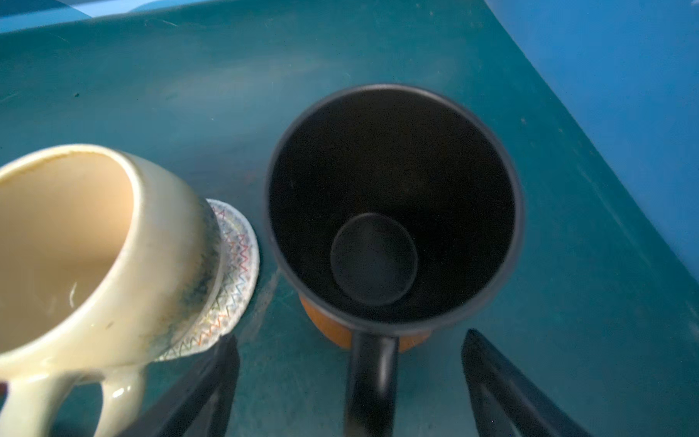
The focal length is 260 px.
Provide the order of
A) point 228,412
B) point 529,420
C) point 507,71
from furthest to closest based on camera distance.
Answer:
point 507,71, point 228,412, point 529,420

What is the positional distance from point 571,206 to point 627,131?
71mm

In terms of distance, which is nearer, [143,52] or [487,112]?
[487,112]

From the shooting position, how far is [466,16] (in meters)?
0.30

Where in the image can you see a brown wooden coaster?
(324,325)

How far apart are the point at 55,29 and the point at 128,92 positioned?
0.18 metres

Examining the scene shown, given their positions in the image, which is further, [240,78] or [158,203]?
[240,78]

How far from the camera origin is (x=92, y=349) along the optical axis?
0.10 m

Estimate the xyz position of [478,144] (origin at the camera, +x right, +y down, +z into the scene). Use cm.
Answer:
(5.1, -2.8, 10.3)

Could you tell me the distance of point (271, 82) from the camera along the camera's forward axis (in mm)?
264

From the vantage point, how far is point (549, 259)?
0.19m

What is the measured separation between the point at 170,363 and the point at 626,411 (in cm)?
27.1

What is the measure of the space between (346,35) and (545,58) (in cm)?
20.8

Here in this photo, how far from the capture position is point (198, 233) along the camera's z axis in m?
0.13

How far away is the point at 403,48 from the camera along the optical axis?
0.920ft

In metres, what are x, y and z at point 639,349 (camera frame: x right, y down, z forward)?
(0.178, 0.075, 0.170)

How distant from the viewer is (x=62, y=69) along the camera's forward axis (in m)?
0.28

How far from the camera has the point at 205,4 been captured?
12.65 inches
